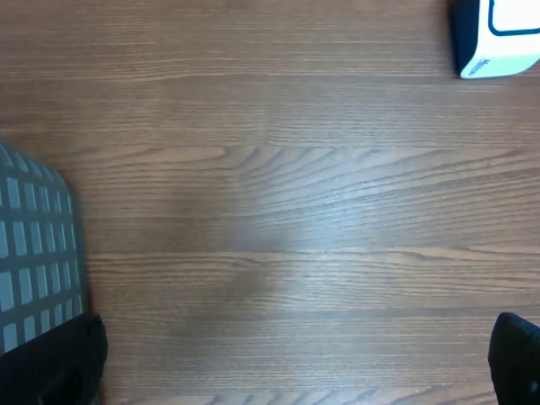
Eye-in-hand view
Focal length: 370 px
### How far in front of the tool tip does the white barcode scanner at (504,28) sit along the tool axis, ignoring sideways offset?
0.369 meters

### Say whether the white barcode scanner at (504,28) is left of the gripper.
No

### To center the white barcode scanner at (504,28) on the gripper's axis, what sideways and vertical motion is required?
0.230 meters to the right; 0.070 meters up

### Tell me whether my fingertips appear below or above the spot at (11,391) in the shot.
Above

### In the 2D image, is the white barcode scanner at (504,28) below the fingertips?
No

